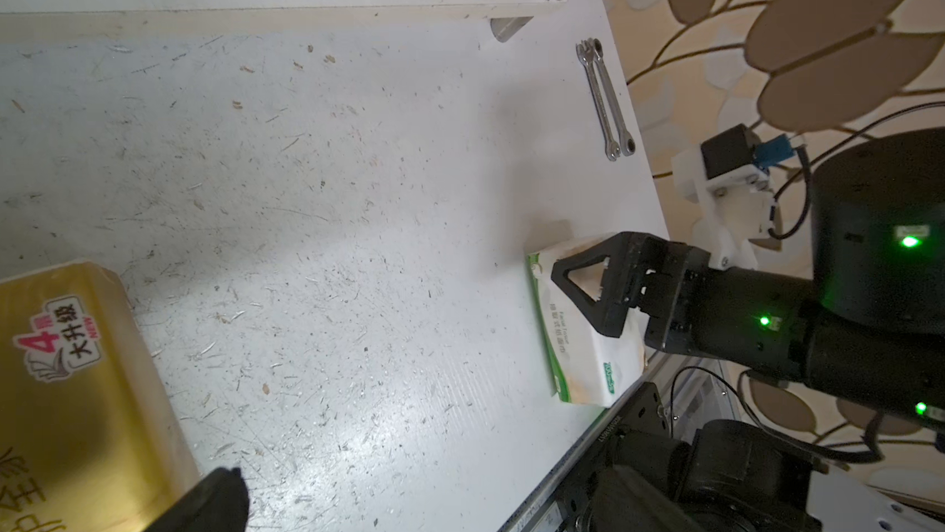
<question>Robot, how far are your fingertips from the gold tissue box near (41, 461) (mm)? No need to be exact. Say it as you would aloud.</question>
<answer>One hundred twenty-six millimetres.</answer>
